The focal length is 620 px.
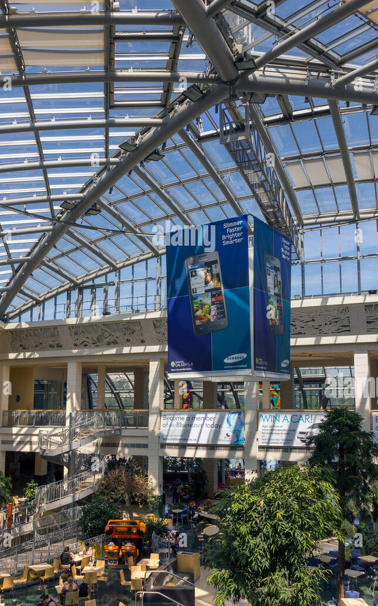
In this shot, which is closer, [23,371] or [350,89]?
[350,89]

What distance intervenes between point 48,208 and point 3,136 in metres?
6.61

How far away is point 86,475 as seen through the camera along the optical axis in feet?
91.8

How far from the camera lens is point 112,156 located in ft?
77.2

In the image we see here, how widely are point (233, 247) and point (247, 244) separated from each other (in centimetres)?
50

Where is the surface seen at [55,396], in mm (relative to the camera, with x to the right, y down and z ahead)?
(-10759, 7520, 50582)

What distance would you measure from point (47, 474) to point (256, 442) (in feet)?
67.4

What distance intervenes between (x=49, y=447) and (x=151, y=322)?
24.5 feet

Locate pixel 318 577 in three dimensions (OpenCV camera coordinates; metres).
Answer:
(2.68, 5.68, 13.33)

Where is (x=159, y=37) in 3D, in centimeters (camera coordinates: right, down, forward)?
(-78, -707, 1614)

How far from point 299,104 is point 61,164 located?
29.3ft

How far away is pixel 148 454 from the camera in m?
29.5

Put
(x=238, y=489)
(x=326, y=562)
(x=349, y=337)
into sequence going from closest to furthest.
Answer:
(x=238, y=489)
(x=326, y=562)
(x=349, y=337)

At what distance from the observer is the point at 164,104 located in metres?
20.2

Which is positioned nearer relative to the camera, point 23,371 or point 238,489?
point 238,489

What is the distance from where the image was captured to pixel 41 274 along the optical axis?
35492 millimetres

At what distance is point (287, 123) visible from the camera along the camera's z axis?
23.0 metres

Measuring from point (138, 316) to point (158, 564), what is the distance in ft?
40.2

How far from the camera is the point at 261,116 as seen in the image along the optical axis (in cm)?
2242

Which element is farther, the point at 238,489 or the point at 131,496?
the point at 131,496

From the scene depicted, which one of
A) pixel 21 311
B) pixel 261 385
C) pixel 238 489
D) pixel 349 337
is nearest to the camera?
pixel 238 489

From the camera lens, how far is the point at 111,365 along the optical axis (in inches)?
1591

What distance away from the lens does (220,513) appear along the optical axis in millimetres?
13862
